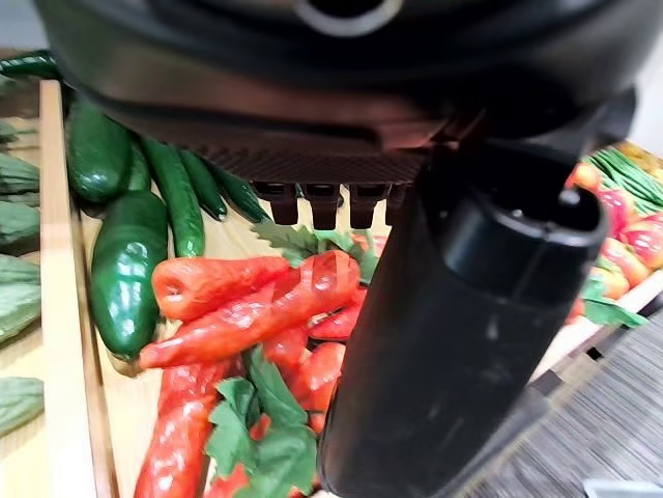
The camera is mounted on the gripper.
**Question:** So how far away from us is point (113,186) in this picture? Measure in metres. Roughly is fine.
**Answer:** 0.28 metres.

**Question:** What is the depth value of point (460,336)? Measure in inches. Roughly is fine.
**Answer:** 2 inches.

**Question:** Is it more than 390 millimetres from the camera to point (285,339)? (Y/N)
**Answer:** N.

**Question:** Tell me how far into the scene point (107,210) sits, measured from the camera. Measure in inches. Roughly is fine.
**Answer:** 11 inches.

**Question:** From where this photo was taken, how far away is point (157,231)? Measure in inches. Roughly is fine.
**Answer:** 10 inches.

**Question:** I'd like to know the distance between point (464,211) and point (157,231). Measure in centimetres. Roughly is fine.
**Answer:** 28 centimetres.

